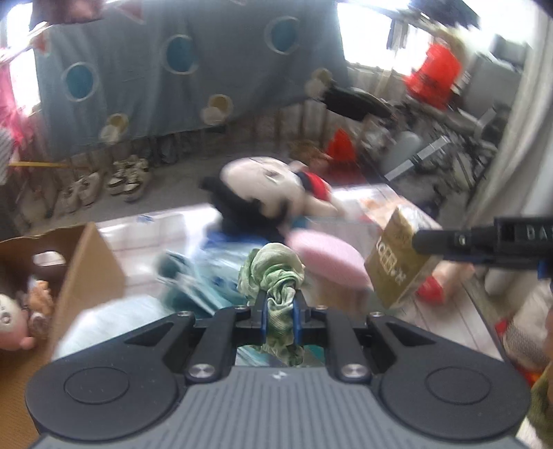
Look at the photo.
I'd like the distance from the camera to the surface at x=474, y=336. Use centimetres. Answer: 28.8
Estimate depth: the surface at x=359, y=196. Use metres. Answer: 0.518
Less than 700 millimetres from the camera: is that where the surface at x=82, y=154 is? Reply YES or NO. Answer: NO
